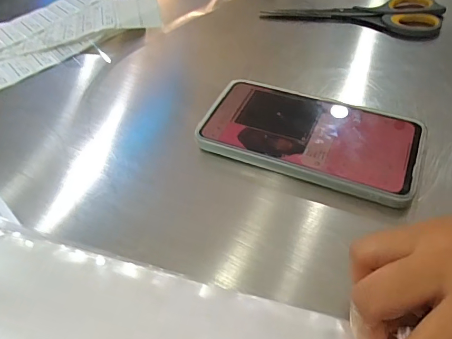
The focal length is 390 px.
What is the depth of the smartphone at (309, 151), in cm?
30.1
